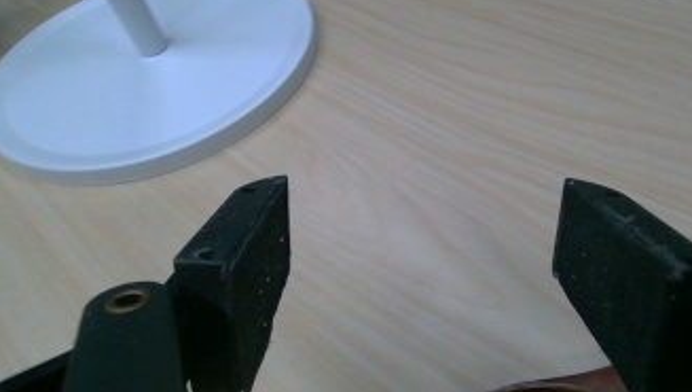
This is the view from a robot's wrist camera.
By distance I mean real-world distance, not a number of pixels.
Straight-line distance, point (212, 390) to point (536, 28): 28.6 centimeters.
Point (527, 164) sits 21.5 centimeters from the camera.
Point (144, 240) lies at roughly 22.2 centimeters from the camera.
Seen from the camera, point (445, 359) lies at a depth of 16.8 centimeters.
